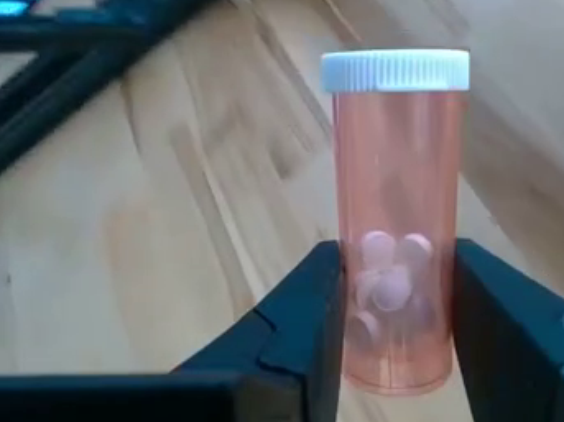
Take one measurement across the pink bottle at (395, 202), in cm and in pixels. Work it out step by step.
Real size ≈ 6.3 cm
Endpoints: (395, 50), (395, 394)
Size in pixels = 394 − 50 = 344 px
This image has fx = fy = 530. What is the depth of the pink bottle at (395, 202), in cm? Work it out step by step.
Depth = focal length × real size / size in pixels = 530 × 6.3 / 344 = 9.7 cm
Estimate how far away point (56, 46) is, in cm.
38.0
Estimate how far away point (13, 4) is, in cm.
53.5
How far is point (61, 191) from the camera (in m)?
0.40
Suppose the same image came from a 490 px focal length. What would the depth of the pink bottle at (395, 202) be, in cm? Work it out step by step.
Depth = focal length × real size / size in pixels = 490 × 6.3 / 344 = 9.0 cm
